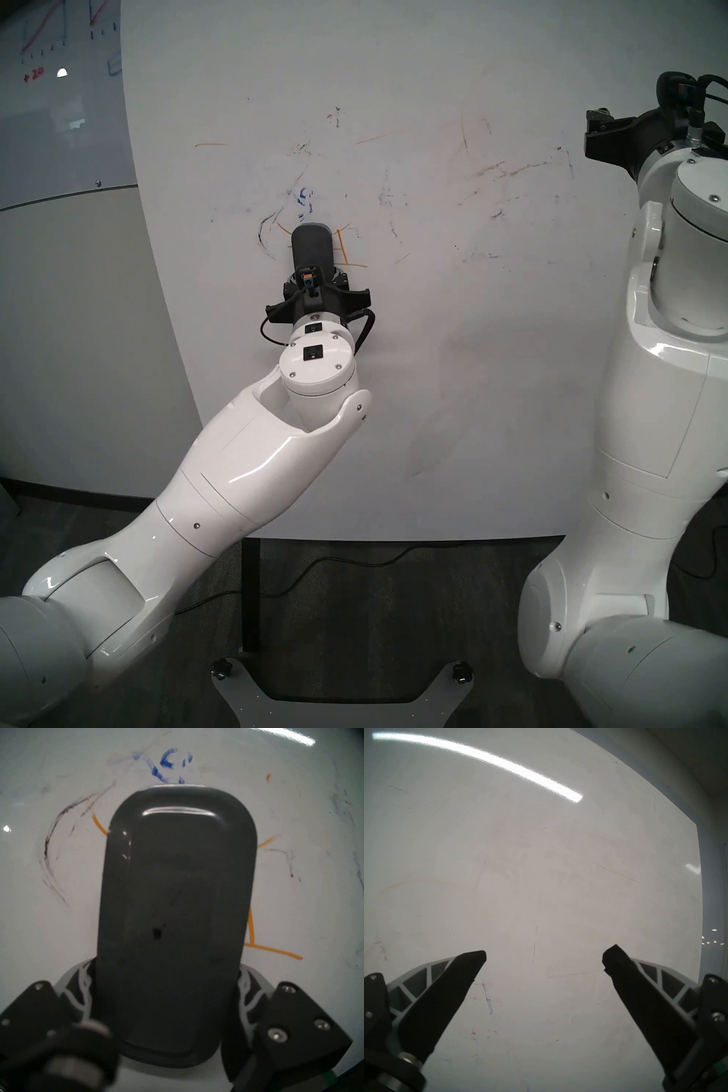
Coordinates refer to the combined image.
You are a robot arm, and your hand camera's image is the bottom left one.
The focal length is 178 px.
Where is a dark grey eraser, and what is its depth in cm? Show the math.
Position in the image: (176, 918)
Edges: (99, 917), (244, 934)
Span in pixels = sqrt((244 - 99)^2 + (934 - 917)^2) = 146 px
Physical span: about 7.1 cm
Depth = focal length * physical span / span in pixels = 178 * 7.1 / 146 = 8.7 cm
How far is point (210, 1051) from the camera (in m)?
0.087
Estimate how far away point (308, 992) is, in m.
0.092
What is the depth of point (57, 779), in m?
0.104
